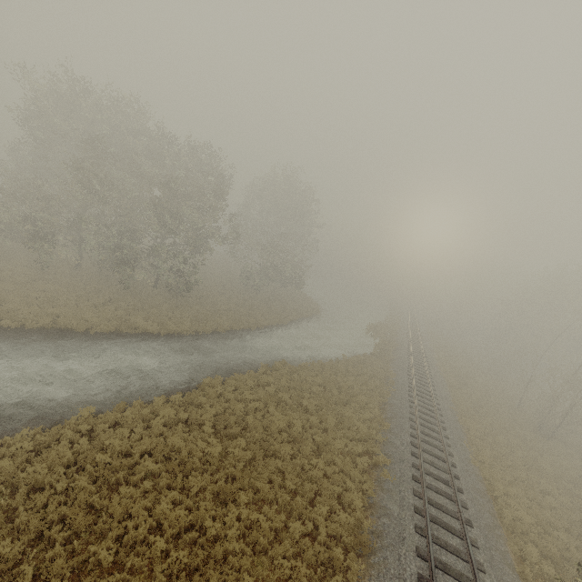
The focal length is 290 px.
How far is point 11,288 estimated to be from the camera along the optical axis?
808 inches

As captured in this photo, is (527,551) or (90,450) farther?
(527,551)

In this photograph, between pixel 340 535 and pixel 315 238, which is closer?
pixel 340 535

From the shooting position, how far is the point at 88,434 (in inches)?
457

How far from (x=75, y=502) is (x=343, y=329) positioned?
3389cm

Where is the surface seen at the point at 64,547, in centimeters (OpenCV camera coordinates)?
(-611, 692, 784)

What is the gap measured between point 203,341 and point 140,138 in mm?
18247

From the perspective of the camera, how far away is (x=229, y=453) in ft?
41.4

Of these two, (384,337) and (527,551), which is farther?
(384,337)

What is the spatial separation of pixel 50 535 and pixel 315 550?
7.84 meters

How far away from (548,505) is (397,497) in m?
10.5

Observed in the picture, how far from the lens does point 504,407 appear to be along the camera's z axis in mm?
28359

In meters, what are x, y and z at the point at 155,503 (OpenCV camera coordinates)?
(-4.56, 7.13, 9.77)

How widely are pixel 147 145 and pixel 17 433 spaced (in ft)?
73.7

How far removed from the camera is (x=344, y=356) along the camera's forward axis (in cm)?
2794

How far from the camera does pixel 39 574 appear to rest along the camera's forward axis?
734cm

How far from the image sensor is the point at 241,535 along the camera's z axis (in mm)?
9594

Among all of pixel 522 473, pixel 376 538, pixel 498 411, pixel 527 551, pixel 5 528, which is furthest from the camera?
pixel 498 411

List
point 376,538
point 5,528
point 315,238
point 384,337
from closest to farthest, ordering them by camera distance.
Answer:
point 5,528
point 376,538
point 384,337
point 315,238

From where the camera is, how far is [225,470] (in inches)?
456

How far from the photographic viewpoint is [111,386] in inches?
583
